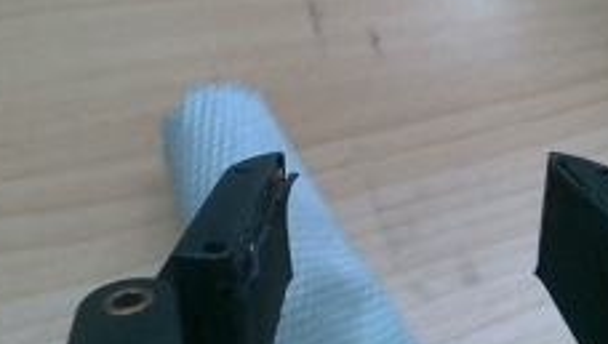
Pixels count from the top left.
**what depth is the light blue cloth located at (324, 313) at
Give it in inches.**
6

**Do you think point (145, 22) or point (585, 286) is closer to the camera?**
point (585, 286)

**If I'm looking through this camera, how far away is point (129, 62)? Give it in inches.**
9

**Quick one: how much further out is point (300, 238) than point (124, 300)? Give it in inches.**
3

